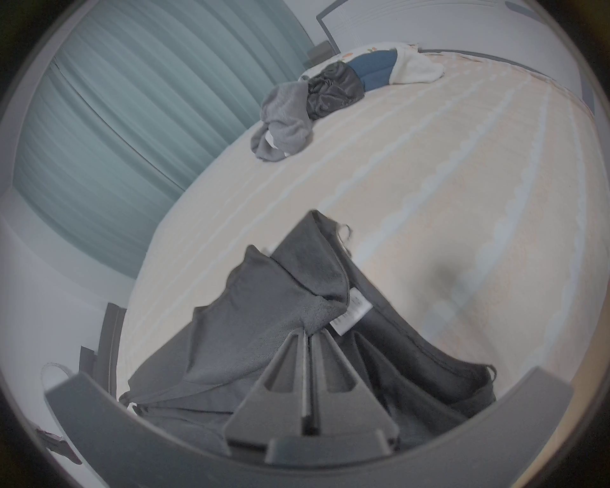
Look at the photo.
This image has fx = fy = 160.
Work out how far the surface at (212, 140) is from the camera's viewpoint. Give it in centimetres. It's 113.2 cm away.
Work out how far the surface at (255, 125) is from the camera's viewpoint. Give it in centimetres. It's 88.8 cm away.
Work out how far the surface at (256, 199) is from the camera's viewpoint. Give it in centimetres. It's 28.2 cm away.
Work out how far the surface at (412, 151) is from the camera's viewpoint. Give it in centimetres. It's 15.7 cm away.
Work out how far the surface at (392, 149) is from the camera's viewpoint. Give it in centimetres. It's 17.6 cm away.
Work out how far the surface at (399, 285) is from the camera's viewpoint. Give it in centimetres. It's 10.7 cm away.
